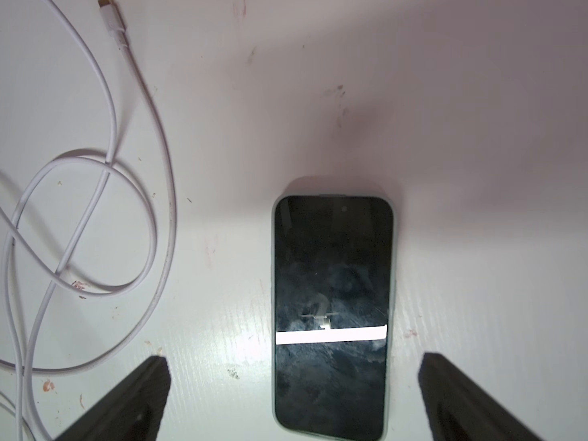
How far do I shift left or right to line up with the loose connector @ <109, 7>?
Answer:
Left: 126 mm
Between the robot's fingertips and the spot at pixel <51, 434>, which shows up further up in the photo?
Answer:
The robot's fingertips
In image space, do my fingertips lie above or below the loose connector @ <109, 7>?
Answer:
Below
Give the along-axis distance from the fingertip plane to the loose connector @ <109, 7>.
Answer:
162 mm
